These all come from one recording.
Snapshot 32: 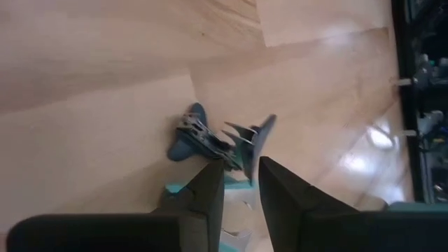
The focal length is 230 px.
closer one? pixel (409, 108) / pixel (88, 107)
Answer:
pixel (88, 107)
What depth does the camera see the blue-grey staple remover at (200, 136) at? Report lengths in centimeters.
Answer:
12.8
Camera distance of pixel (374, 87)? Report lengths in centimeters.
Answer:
35.5
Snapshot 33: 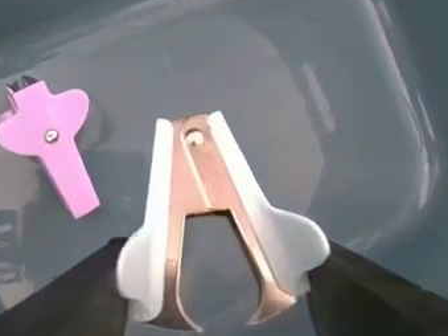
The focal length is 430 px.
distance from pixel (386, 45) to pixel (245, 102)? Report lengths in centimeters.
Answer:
8.3
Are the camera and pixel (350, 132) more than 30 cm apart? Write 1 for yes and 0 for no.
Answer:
0
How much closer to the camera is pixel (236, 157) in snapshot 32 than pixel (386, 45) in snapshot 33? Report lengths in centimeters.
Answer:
10.8
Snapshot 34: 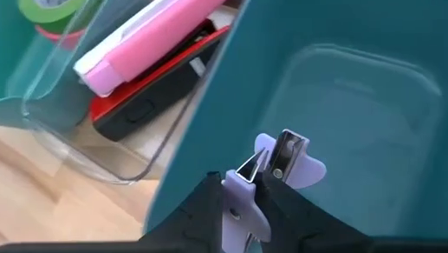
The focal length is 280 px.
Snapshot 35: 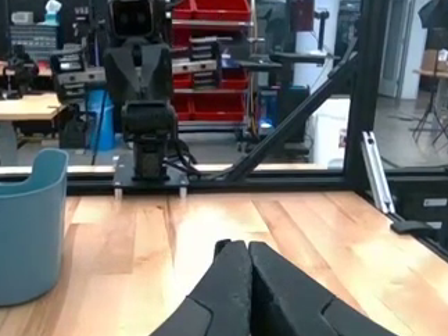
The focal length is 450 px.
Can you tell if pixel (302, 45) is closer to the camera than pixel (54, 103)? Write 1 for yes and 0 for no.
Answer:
0
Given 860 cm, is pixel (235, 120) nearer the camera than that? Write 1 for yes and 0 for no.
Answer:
1
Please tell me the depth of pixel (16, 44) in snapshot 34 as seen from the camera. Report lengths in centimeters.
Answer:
38.9
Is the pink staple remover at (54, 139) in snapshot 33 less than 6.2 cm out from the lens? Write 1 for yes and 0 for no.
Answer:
0
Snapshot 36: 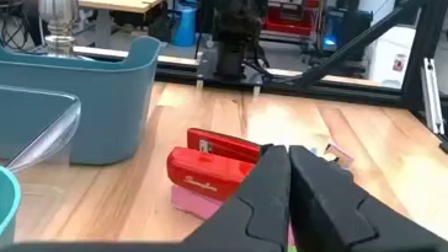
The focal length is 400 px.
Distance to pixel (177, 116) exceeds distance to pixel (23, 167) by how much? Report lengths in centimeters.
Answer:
35.2
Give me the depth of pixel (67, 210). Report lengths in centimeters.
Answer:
38.5
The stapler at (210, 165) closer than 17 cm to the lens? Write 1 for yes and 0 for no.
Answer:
0
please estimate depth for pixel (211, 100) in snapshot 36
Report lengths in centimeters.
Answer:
69.8
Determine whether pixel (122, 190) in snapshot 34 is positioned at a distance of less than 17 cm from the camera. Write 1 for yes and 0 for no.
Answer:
0
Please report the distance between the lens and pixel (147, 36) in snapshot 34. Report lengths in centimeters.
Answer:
27.3
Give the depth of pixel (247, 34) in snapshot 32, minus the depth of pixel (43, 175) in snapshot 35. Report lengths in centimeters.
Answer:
-36.5
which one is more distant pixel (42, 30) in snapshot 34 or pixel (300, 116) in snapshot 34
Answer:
pixel (42, 30) in snapshot 34
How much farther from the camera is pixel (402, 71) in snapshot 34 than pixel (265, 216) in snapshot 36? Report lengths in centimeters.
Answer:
21.1
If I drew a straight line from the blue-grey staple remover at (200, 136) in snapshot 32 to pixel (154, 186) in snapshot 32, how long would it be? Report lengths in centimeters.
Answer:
3.6
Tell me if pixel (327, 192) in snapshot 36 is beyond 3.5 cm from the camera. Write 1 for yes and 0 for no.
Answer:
1
